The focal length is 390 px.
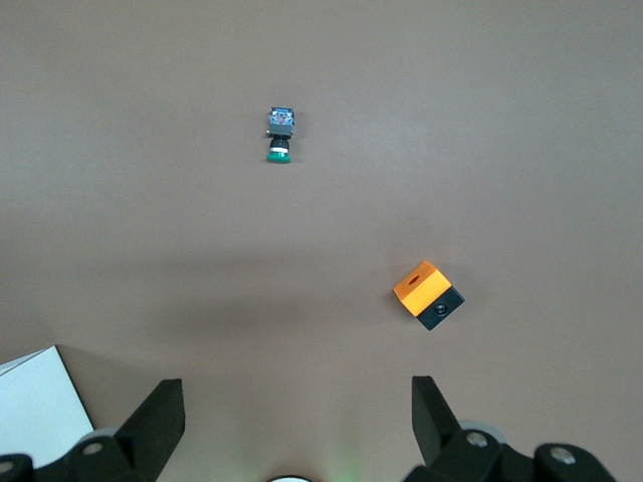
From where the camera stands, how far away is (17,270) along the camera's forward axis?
2.148 ft

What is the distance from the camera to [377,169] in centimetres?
62.0

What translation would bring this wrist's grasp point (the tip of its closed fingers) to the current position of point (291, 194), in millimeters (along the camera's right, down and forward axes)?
(-41, -138, 465)

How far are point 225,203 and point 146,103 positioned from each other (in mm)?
199

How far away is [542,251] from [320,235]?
36.3cm

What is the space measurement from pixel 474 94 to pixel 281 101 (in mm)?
300

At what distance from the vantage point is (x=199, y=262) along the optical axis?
2.126 feet

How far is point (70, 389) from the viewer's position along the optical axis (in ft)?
2.181

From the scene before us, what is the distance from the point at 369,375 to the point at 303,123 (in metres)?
0.436

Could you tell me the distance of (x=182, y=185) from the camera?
0.630 m

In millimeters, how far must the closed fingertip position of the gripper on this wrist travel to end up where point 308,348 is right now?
518

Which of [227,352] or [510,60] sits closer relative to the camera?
[510,60]

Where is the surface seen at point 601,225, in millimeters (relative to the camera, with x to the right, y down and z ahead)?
(450, -28, 625)

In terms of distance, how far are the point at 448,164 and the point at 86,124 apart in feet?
1.908

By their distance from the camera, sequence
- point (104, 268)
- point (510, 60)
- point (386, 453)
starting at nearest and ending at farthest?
point (510, 60) < point (104, 268) < point (386, 453)

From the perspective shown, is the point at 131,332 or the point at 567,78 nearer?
the point at 567,78

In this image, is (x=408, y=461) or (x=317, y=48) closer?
(x=317, y=48)

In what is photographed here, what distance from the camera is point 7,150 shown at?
0.625 meters

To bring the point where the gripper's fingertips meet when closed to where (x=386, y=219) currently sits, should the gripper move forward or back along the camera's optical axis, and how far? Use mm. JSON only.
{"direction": "forward", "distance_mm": 467}

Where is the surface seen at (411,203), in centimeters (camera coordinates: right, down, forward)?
(14.1, -6.3, 62.6)

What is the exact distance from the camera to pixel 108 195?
0.634 m

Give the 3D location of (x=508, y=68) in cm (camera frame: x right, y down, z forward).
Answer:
(28.4, -26.8, 59.3)

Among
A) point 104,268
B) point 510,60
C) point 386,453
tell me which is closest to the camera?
point 510,60

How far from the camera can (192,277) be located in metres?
0.652

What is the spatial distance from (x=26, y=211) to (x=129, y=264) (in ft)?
0.621

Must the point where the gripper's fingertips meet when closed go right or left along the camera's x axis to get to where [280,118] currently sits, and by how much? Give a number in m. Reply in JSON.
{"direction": "left", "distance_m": 0.054}

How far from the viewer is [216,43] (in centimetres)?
59.6
